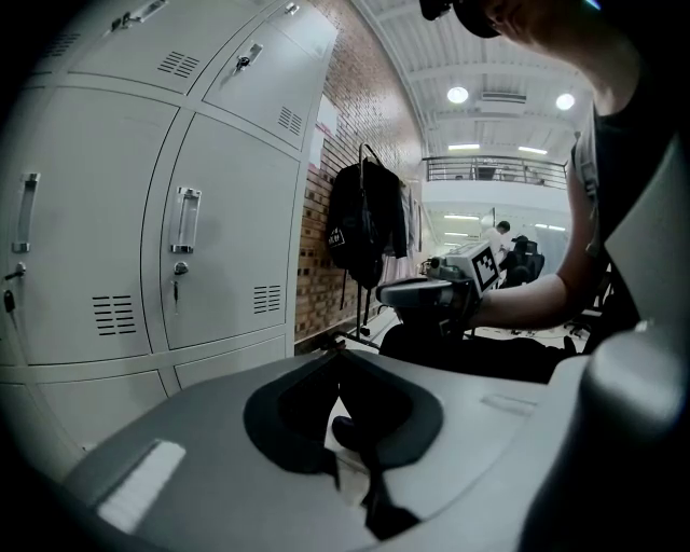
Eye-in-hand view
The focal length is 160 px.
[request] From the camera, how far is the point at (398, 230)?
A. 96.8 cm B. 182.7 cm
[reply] A. 96.8 cm
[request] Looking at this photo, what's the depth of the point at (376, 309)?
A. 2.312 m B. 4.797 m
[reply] A. 2.312 m
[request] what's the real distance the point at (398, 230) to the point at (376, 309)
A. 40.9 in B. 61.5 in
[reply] B. 61.5 in
